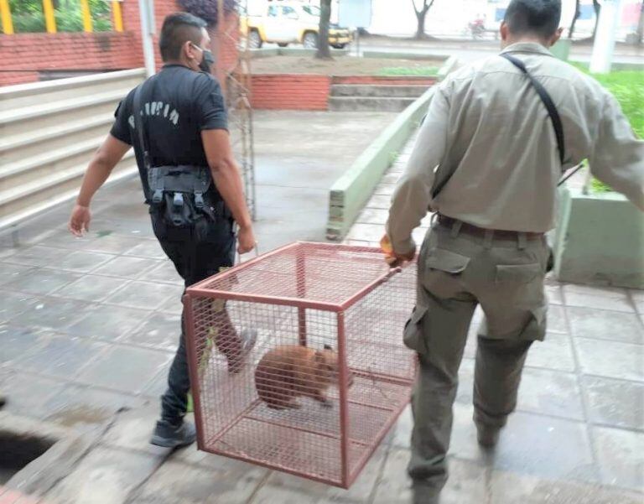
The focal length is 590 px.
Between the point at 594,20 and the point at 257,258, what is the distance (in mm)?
42552

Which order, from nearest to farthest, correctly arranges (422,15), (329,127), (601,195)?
(601,195) → (329,127) → (422,15)

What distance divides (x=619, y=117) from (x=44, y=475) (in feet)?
9.42

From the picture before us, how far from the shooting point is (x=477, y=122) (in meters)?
2.10

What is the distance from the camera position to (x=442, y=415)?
238cm

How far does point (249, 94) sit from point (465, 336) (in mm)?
4175

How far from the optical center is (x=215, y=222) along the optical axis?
9.25ft

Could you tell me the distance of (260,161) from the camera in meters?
9.10

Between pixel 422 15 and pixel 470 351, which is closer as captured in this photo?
pixel 470 351

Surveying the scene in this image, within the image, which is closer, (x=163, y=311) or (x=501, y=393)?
(x=501, y=393)

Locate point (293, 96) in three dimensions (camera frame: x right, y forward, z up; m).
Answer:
(-0.68, 14.30, 3.75)

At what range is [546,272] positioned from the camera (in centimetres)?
240

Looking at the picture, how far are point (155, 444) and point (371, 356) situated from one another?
1125mm

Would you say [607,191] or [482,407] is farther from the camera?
[607,191]

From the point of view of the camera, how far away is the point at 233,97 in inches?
272

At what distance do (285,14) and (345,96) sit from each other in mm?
14432

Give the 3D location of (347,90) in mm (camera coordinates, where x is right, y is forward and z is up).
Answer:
(623, 14383, 3919)

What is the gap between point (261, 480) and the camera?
2.65 m

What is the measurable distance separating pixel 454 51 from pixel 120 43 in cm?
2231

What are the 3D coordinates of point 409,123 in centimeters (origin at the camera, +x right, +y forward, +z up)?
(143, 964, 209)

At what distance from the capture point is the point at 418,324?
2346 millimetres

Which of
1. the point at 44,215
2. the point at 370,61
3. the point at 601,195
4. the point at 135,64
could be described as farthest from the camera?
the point at 370,61

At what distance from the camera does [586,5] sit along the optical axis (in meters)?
40.2
